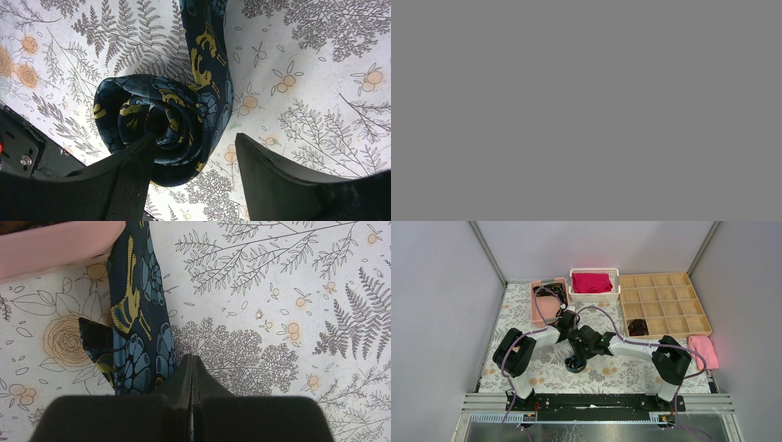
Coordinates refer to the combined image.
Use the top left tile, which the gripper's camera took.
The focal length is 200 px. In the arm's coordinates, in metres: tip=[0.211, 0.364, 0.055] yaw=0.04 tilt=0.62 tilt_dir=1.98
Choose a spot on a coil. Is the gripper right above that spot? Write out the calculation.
Coil: at (133, 94)
Spot straight below the gripper: (196, 137)
Gap right in the image ≈ -0.058 m
Gap up in the image ≈ 0.027 m
Image right, in the arm's axes = (cos(yaw), sin(yaw)) = (cos(0.04), sin(0.04)) = (0.999, 0.040)
Image up, in the arm's axes = (-sin(yaw), cos(yaw)) = (-0.040, 0.999)
Move = gap right · image right + gap up · image up = -0.058 · (0.999, 0.040) + 0.027 · (-0.040, 0.999) = (-0.059, 0.025) m
New position = tip + move = (0.211, 0.364) + (-0.059, 0.025) = (0.152, 0.389) m
Distance to move = √((-0.059)² + 0.025²) = 0.064 m
Lined up (within 0.02 m)? 0.064 ≥ 0.02, so no
